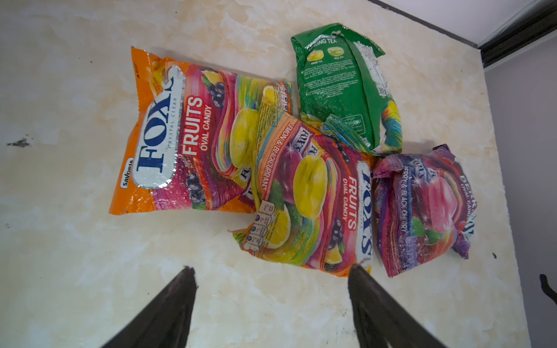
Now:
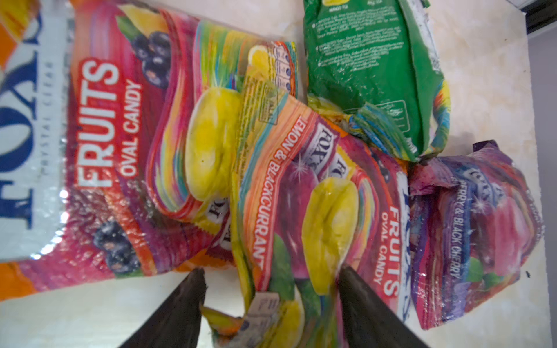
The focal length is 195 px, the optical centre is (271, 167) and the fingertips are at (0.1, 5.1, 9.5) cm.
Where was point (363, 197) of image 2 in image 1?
[329, 167]
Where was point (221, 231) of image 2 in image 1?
[247, 186]
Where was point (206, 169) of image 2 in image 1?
[240, 150]
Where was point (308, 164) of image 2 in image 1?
[295, 147]
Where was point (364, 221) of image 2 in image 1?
[332, 181]
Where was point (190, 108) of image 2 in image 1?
[232, 119]
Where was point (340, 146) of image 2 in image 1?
[313, 139]
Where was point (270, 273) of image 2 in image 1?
[269, 193]
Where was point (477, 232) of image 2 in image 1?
[416, 199]
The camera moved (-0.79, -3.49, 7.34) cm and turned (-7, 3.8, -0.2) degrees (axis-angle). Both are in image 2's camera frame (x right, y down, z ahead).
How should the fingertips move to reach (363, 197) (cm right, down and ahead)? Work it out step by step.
Match in image 1: (329, 167)
Lens distortion: small
With the camera's turn undone = (329, 167) rotated by (7, -3.8, 0.2) degrees = (316, 143)
Shift in y = 143 - 197 = -54 px
Pixels from centre = 143 - 167 = -24 px
Depth = (focal length × move down - pixels from centre × move ahead) / shift = (195 × (-3.49) - (-24) × 7.34) / (-54) = (-680.55 - (-176.16)) / (-54) = -504.39 / (-54) = 9.3 cm
Right of the camera = (x - centre x) × depth / focal length = (363 - 271) × 9.3 / 195 = 4.4 cm
Down from the camera = (y - centre y) × depth / focal length = (197 - 167) × 9.3 / 195 = 1.4 cm
From the fingertips = (right, down, depth) - fingertips = (4.4, 1.4, 9.3) - (0.1, 5.1, 9.5) = (4.3, -3.7, -0.2) cm
Would the fingertips close on that exact spot? no
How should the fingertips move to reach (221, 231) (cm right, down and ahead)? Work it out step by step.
Match in image 1: (247, 186)
Lens distortion: small
With the camera's turn undone = (247, 186) rotated by (7, -3.8, 0.2) degrees = (234, 162)
Shift in y = 162 - 231 = -69 px
Pixels from centre = 162 - 167 = -5 px
Depth = (focal length × move down - pixels from centre × move ahead) / shift = (195 × (-3.49) - (-5) × 7.34) / (-69) = (-680.55 - (-36.7)) / (-69) = -643.85 / (-69) = 9.3 cm
Right of the camera ≈ -2.4 cm
Down from the camera ≈ 2.9 cm
From the fingertips = (right, down, depth) - fingertips = (-2.4, 2.9, 9.3) - (0.1, 5.1, 9.5) = (-2.5, -2.2, -0.2) cm
Would the fingertips close on that exact spot? no
